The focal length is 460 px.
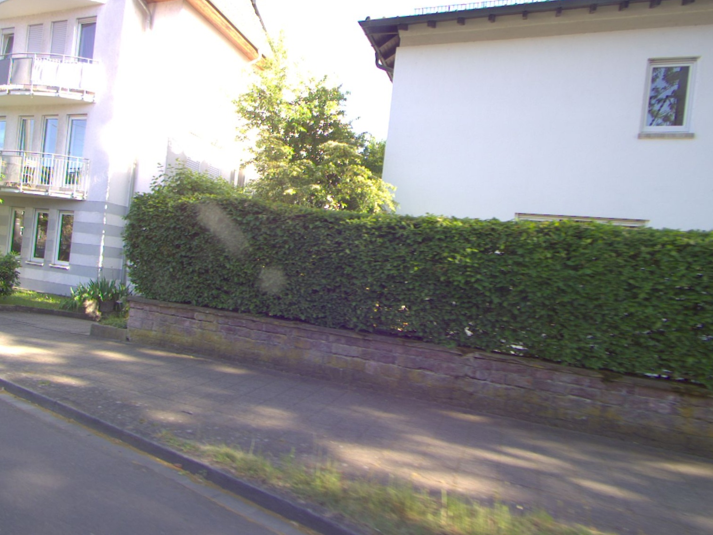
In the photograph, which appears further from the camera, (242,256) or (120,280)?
(120,280)

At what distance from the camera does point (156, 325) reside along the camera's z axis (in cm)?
697

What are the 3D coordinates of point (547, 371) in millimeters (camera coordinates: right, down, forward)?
(2113, 1117, 5278)

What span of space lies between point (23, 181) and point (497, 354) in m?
13.7

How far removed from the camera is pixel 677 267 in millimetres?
4915

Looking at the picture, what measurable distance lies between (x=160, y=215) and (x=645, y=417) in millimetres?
6673

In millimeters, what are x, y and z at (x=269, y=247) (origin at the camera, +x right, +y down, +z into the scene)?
(-1190, -259, 6299)

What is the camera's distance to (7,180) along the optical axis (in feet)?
42.5

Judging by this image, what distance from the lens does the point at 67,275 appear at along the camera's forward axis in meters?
13.1

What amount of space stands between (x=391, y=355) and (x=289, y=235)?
2053 millimetres

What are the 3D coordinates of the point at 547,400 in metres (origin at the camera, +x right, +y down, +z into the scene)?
(2.11, 1.42, 5.25)

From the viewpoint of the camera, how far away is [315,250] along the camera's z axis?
239 inches

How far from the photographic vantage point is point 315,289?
608 centimetres

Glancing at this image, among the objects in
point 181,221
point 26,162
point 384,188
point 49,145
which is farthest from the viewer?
point 49,145

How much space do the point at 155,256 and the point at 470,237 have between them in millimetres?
4602

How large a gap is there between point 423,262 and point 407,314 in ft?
2.10

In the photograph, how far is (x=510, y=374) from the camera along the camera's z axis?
539cm

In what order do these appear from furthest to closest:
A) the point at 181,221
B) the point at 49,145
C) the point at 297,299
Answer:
the point at 49,145 → the point at 181,221 → the point at 297,299

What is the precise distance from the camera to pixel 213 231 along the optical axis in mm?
6595

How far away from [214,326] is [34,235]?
35.4 feet

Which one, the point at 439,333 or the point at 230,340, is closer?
the point at 439,333

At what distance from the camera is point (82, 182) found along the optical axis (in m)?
13.1

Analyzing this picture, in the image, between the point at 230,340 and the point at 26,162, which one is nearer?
the point at 230,340
